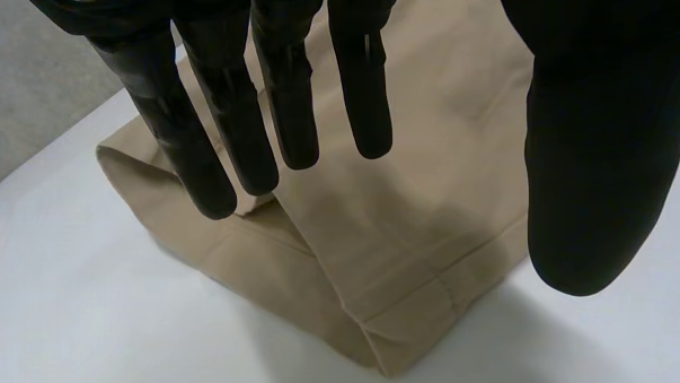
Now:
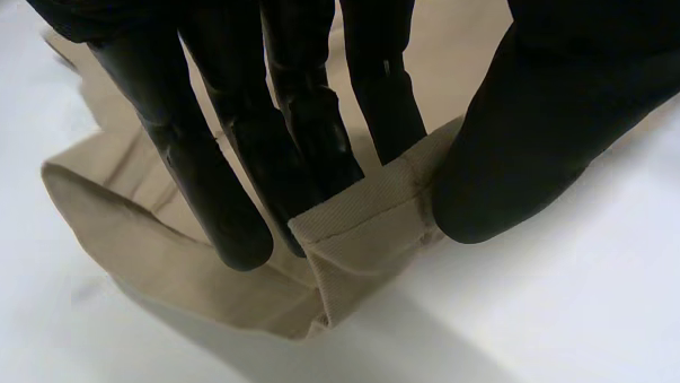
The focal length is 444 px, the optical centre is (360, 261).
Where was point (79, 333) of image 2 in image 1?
[235, 346]
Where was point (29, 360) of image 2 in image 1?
[182, 372]
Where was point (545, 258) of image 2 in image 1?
out of view
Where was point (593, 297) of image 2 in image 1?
out of view
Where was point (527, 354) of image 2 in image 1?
out of view
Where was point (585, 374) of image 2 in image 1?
out of view
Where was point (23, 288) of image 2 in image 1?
[181, 291]
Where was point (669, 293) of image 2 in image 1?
out of view
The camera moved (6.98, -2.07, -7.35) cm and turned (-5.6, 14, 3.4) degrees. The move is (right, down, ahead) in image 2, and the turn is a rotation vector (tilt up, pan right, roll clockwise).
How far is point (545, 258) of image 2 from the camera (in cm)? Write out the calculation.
In image 1: out of view, so can't triangulate
Depth by eye ≈ 34.3 cm
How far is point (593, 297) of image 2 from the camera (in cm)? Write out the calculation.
In image 1: out of view, so can't triangulate
Depth by eye ≈ 32.7 cm
